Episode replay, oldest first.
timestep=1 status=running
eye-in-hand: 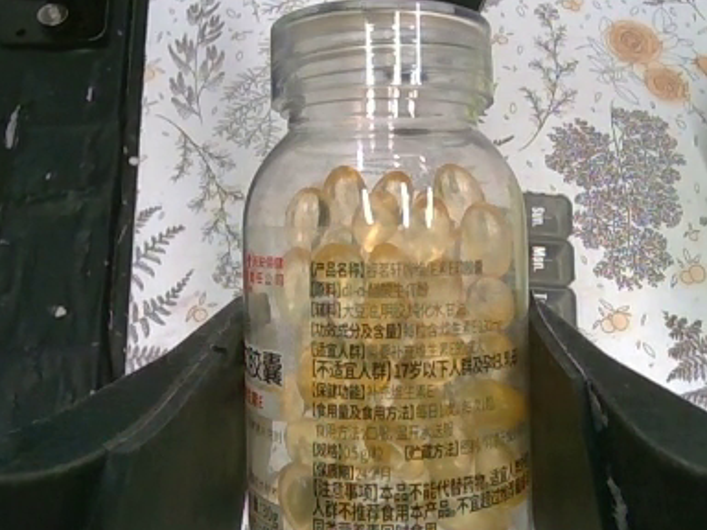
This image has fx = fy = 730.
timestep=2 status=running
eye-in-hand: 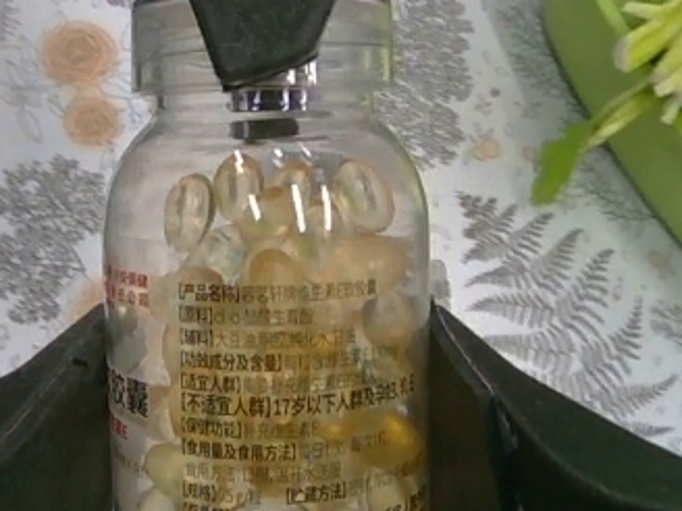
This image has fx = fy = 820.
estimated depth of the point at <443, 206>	43.6 cm
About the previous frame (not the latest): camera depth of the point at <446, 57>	11.2 cm
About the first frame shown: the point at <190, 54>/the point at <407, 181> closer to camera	the point at <407, 181>
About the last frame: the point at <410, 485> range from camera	12.0 cm
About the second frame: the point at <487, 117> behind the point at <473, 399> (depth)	35.6 cm
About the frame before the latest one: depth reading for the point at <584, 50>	48.4 cm
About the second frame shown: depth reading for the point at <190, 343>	10.8 cm
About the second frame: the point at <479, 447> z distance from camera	10.2 cm
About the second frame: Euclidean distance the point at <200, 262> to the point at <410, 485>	4.4 cm
